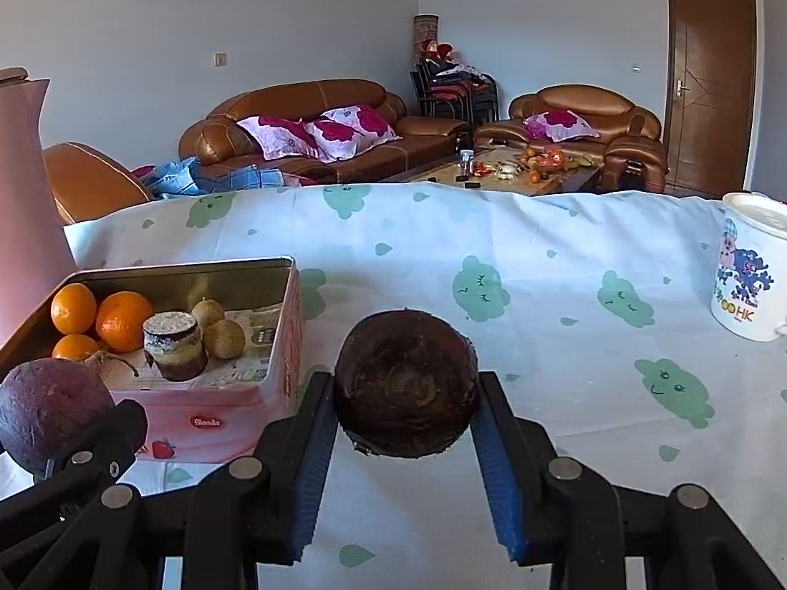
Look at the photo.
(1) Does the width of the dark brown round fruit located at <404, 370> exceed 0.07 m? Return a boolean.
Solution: False
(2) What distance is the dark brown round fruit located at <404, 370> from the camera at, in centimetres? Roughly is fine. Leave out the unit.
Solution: 11
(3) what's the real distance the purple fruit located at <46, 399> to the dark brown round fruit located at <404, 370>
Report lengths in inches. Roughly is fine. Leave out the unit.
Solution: 5
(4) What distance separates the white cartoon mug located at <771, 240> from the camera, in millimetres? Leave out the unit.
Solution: 232
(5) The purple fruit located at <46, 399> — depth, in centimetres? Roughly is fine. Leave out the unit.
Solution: 10
